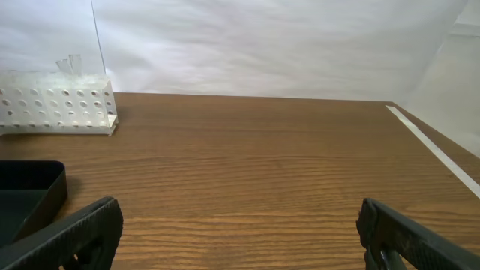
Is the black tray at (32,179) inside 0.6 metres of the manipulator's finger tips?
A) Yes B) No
A
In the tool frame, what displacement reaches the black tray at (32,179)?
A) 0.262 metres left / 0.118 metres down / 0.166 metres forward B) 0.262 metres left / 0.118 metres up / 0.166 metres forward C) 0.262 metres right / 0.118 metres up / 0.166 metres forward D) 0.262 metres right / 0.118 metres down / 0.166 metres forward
A
